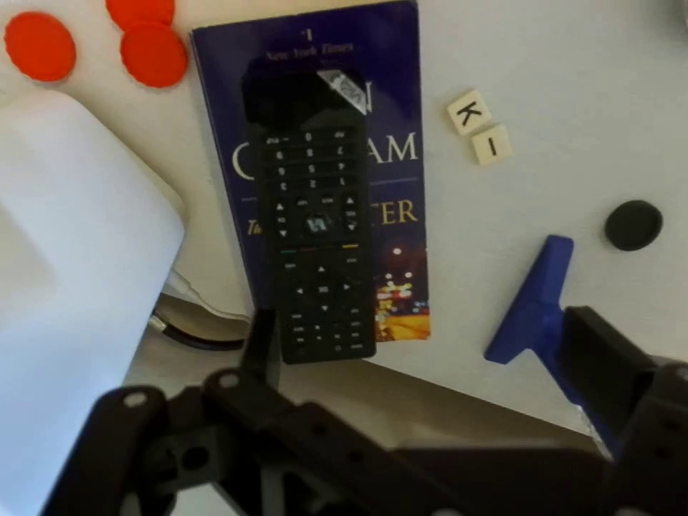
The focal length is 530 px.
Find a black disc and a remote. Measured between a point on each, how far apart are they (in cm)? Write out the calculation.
Black disc: pixel (633, 224), depth ≈ 32.0 cm
Remote: pixel (306, 120), depth ≈ 23.4 cm
Gap in the image plane ≈ 20.0 cm
Depth gap = 32.0 - 23.4 = 8.6 cm
Distance = √(gap in the image plane² + depth gap²) = √(20.0² + 8.6²) = 21.8 cm
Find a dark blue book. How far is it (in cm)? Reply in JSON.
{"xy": [357, 38], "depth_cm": 24.2}
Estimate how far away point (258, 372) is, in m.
0.124
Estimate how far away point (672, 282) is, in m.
0.347
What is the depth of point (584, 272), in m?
0.341
